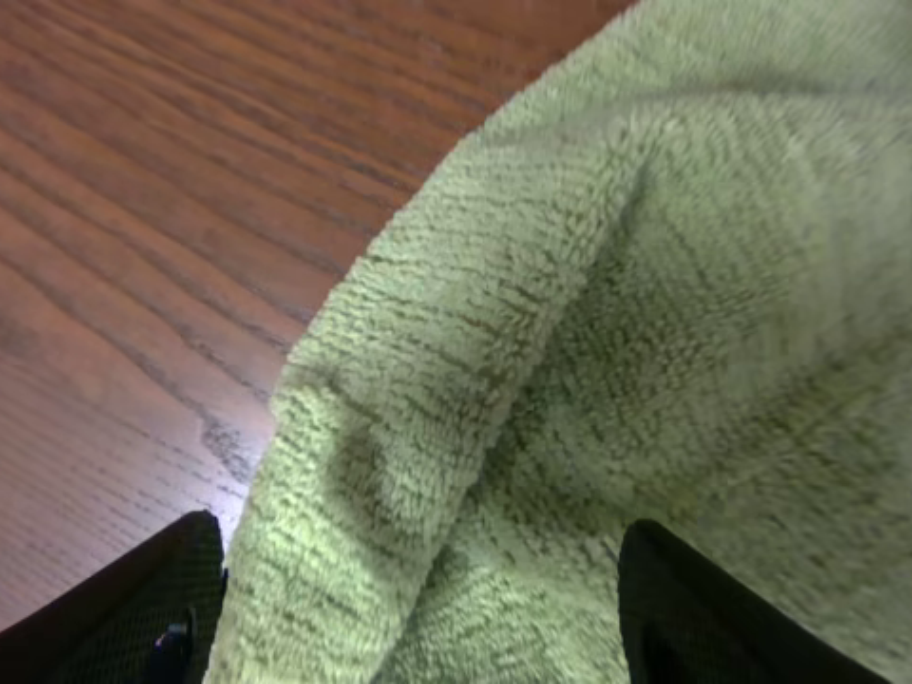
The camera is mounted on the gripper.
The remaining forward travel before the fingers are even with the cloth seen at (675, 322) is 4.5 centimetres.
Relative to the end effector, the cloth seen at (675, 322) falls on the right.
